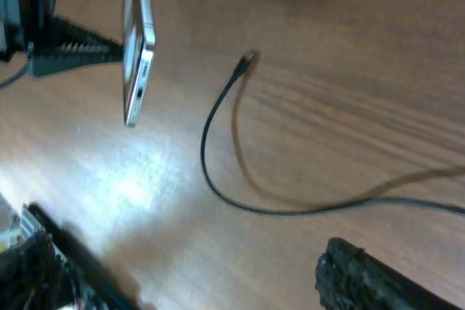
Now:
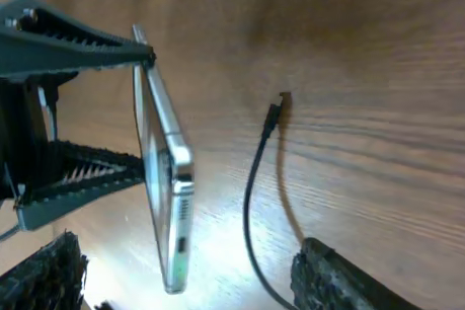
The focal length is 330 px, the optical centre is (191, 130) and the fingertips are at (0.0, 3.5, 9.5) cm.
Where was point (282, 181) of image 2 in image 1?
[235, 115]
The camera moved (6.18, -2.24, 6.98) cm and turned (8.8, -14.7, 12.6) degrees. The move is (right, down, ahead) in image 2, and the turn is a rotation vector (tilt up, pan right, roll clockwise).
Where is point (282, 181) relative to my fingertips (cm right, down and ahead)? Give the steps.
Same point in image 1: (235, 115)
Lens distortion: small
Corrected for the turn = (235, 115) rotated by (-8.8, 14.7, -12.6) degrees = (327, 147)
Disparity in x = 327 - 282 = 45 px
Pixels from centre = 327 - 191 = 136 px
Depth = (focal length × move right - pixels from centre × move ahead) / disparity = (330 × 6.18 - 136 × 6.98) / 45 = (2039.4 - 949.28) / 45 = 1090.12 / 45 = 24.2 cm
Right of the camera = (x - centre x) × depth / focal length = (282 - 191) × 24.2 / 330 = 6.7 cm
Down from the camera = (y - centre y) × depth / focal length = (181 - 130) × 24.2 / 330 = 3.7 cm
From the fingertips = (right, down, depth) - fingertips = (6.7, 3.7, 24.2) - (0.0, 3.5, 9.5) = (6.7, 0.2, 14.7) cm
Between the fingers? no
